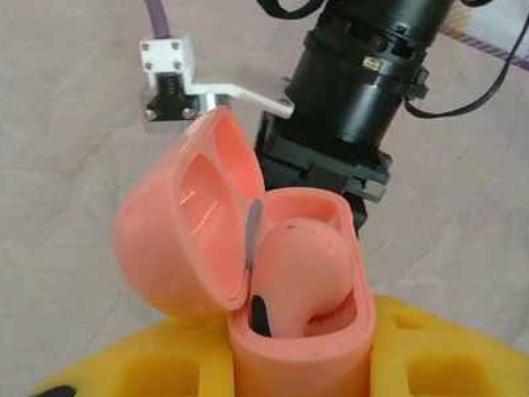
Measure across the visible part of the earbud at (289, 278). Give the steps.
Physical size ~ 1.5 cm
Endpoints: (251, 278), (353, 278)
Apparent size = 353 - 251 = 102 px
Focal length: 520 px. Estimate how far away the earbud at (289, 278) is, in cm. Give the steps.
Distance = focal length * physical size / apparent size = 520 * 1.5 / 102 = 7.6 cm
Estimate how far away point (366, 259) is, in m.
0.364
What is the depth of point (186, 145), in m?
0.077
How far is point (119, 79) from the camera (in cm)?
45.4
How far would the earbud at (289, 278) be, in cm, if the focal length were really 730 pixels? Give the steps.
Distance = focal length * physical size / apparent size = 730 * 1.5 / 102 = 10.7 cm
